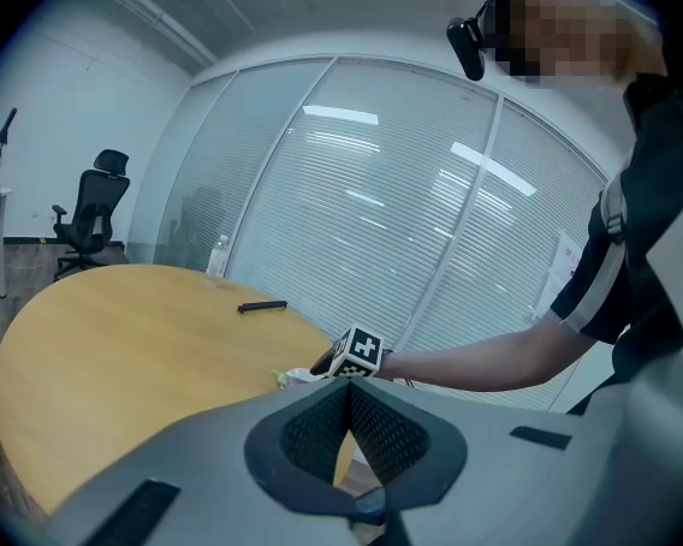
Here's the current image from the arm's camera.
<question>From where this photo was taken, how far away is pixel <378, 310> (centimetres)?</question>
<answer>~80.2 centimetres.</answer>
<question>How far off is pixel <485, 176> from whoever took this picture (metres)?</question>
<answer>~0.664 metres.</answer>
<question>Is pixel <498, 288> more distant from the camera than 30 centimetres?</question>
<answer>Yes.</answer>
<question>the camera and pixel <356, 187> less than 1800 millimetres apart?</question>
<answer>Yes.</answer>
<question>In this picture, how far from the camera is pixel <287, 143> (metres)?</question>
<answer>~0.927 metres.</answer>
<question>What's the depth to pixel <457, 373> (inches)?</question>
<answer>~9.6 inches.</answer>
